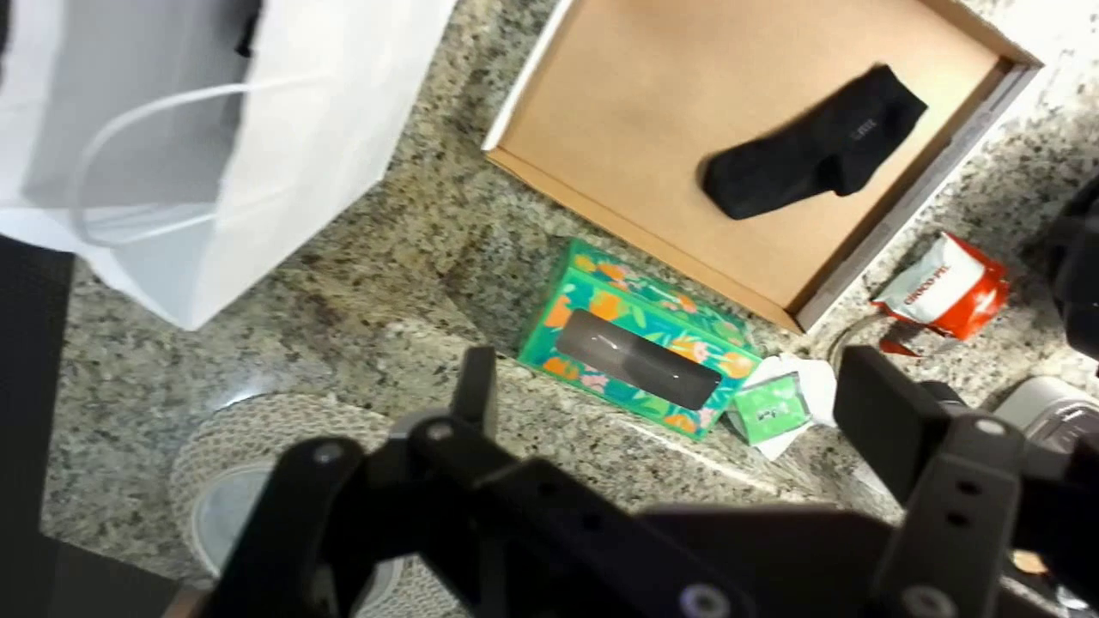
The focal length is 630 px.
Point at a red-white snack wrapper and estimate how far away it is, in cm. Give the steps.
Pixel: (949, 288)
Endpoints: (916, 263), (982, 325)
Size in the image = √((982 - 916)² + (325 - 263)²) = 91 px
Real size ≈ 9.1 cm
Distance = focal length × real size / size in the image = 630 × 9.1 / 91 = 63.0 cm
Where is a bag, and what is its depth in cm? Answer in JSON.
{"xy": [336, 147], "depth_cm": 47.4}
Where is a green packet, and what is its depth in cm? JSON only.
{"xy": [772, 408], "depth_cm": 72.8}
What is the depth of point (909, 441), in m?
0.128
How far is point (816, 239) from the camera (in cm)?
68.6
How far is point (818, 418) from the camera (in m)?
0.757
